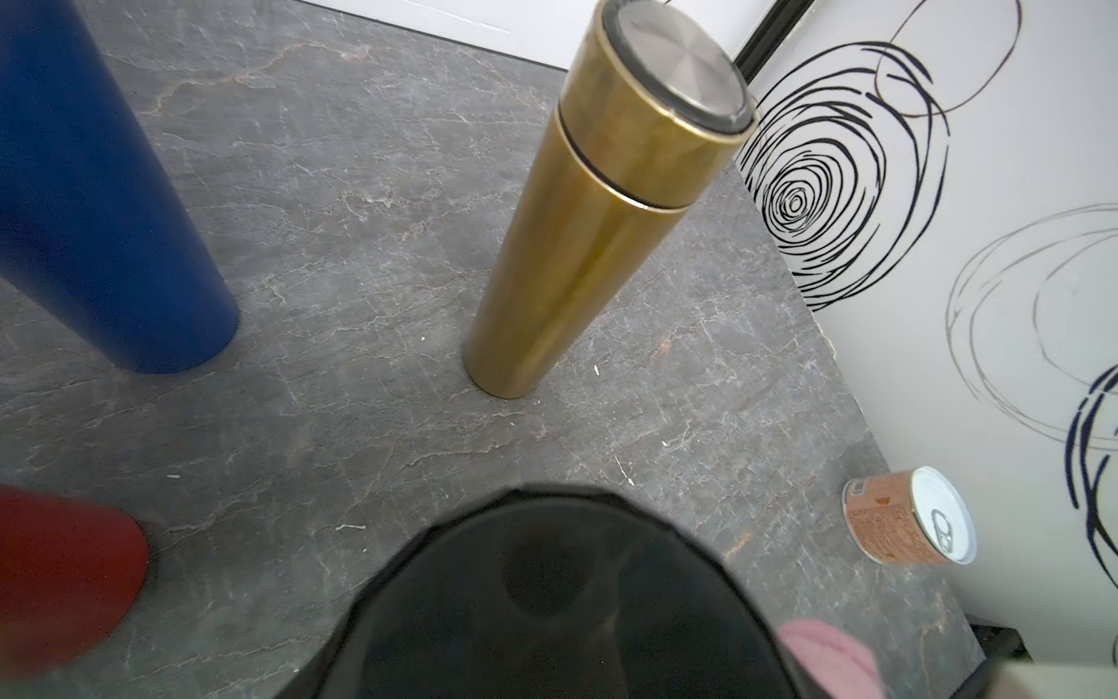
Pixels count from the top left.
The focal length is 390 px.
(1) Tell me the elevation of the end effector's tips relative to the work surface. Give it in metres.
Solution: I'd estimate 0.171m.
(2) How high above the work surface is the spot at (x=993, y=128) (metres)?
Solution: Its height is 0.200m.
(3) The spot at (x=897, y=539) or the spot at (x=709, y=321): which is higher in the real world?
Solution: The spot at (x=897, y=539) is higher.
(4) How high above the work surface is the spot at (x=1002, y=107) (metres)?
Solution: Its height is 0.213m.
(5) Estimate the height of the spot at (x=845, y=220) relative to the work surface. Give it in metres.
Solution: It's 0.058m up.
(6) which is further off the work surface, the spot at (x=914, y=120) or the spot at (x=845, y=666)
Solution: The spot at (x=914, y=120) is higher.
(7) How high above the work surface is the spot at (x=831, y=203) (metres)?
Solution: Its height is 0.055m.
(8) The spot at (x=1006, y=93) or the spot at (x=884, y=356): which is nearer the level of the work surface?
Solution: The spot at (x=884, y=356) is lower.
